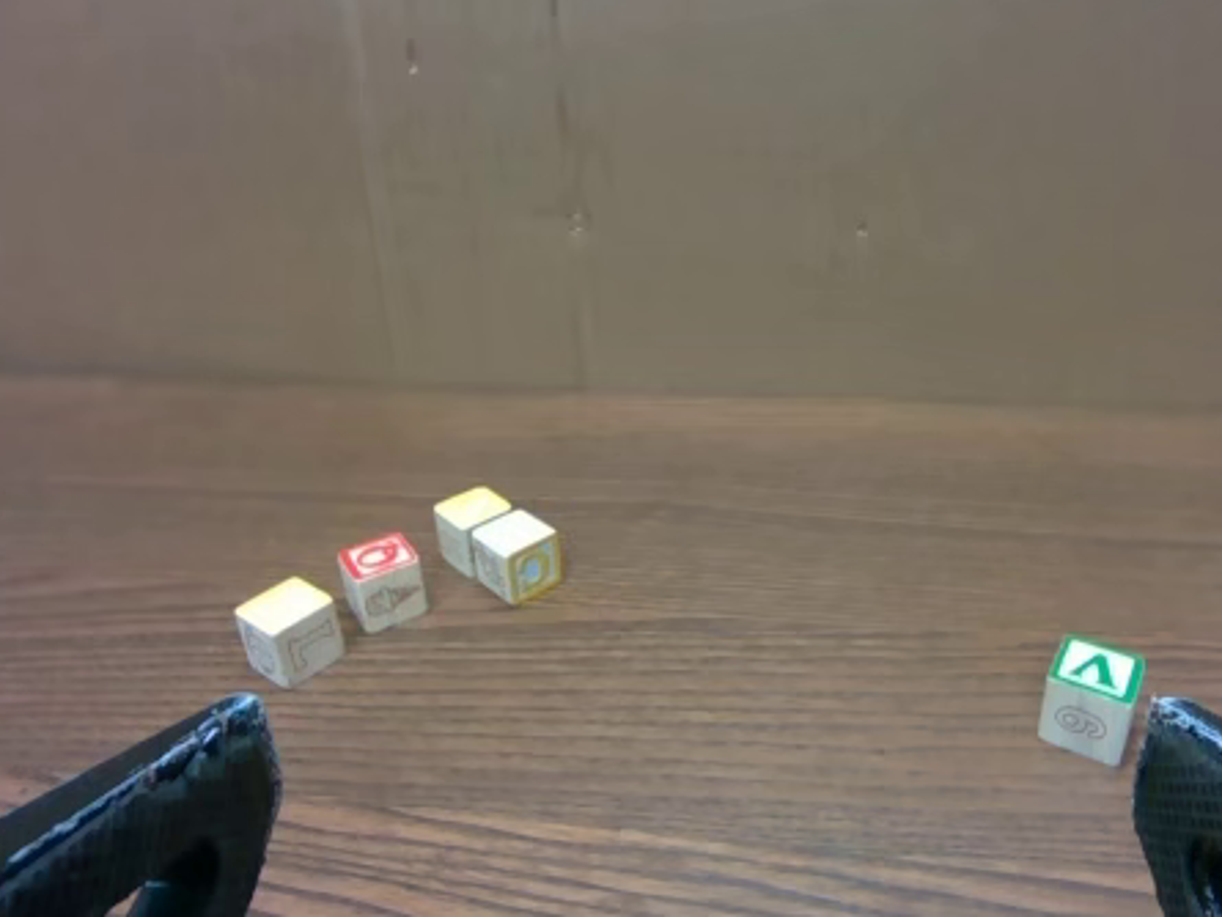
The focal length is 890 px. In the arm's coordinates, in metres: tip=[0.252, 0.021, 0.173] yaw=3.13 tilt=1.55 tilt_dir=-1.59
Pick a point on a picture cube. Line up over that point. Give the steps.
Picture cube: pixel (517, 544)
Going straight down, the gripper lands: below the image
Offset right in the image ~ -0.090 m
Offset up in the image ~ 0.281 m
Image right, in the arm's axes = (cos(yaw), sin(yaw)) = (cos(3.13), sin(3.13)) = (-1.000, 0.012)
Image up, in the arm's axes = (-sin(yaw), cos(yaw)) = (-0.012, -1.000)
Move = offset right * image right + offset up * image up = -0.090 * (-1.000, 0.012) + 0.281 * (-0.012, -1.000) = (0.087, -0.282) m
New position = tip + move = (0.252, 0.021) + (0.087, -0.282) = (0.339, -0.261) m
Length of the move = sqrt(0.087**2 + (-0.282)**2) = 0.295 m
Lined up before moving (within 0.02 m)? 0.295 >= 0.02, so no
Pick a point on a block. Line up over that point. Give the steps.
Block: pixel (1097, 674)
Going straight down, the gripper lands: below the image
Offset right in the image ~ 0.143 m
Offset up in the image ~ 0.184 m
Image right, in the arm's axes = (cos(yaw), sin(yaw)) = (cos(3.13), sin(3.13)) = (-1.000, 0.012)
Image up, in the arm's axes = (-sin(yaw), cos(yaw)) = (-0.012, -1.000)
Move = offset right * image right + offset up * image up = 0.143 * (-1.000, 0.012) + 0.184 * (-0.012, -1.000) = (-0.145, -0.182) m
New position = tip + move = (0.252, 0.021) + (-0.145, -0.182) = (0.107, -0.161) m
Length of the move = sqrt((-0.145)**2 + (-0.182)**2) = 0.233 m
Lined up before moving (within 0.02 m)? 0.233 >= 0.02, so no
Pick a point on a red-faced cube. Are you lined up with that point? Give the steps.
Red-faced cube: pixel (383, 564)
Going straight down, the gripper lands: below the image
Offset right in the image ~ -0.150 m
Offset up in the image ~ 0.266 m
Image right, in the arm's axes = (cos(yaw), sin(yaw)) = (cos(3.13), sin(3.13)) = (-1.000, 0.012)
Image up, in the arm's axes = (-sin(yaw), cos(yaw)) = (-0.012, -1.000)
Move = offset right * image right + offset up * image up = -0.150 * (-1.000, 0.012) + 0.266 * (-0.012, -1.000) = (0.147, -0.268) m
New position = tip + move = (0.252, 0.021) + (0.147, -0.268) = (0.399, -0.247) m
Length of the move = sqrt(0.147**2 + (-0.268)**2) = 0.306 m
Lined up (within 0.02 m)? 0.306 >= 0.02, so no
